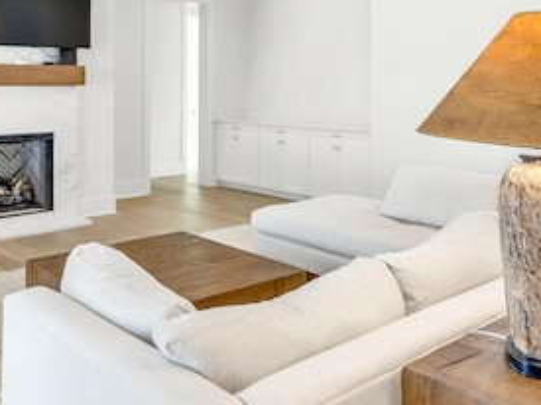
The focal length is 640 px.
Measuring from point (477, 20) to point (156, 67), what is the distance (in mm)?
4855

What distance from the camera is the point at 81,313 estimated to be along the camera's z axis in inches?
57.9

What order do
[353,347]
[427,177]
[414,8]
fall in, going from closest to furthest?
[353,347], [427,177], [414,8]

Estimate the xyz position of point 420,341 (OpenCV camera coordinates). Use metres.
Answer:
(0.31, 0.29, 1.45)

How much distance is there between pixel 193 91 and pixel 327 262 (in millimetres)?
6006

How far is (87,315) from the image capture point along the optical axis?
4.80ft

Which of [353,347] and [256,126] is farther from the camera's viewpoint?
[256,126]

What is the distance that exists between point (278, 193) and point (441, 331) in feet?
19.3

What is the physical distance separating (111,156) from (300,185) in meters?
2.12

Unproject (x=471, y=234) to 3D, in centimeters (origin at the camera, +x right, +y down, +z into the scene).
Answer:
(60, 9, 207)

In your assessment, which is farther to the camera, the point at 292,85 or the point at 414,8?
the point at 292,85

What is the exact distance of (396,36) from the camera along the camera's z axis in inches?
225

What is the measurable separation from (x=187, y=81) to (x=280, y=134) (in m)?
2.58

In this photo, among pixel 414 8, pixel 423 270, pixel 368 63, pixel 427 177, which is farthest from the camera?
pixel 368 63

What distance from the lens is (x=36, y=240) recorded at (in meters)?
5.05

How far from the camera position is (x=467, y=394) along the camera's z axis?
4.05 ft

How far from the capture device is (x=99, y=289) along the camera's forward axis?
1.53 m

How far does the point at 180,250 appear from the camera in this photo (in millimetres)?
3291

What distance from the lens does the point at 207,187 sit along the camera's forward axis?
788cm

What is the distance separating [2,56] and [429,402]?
4944 mm

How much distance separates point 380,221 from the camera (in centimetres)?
390

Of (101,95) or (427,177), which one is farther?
(101,95)

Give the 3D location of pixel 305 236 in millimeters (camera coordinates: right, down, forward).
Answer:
(189, 189, 3779)
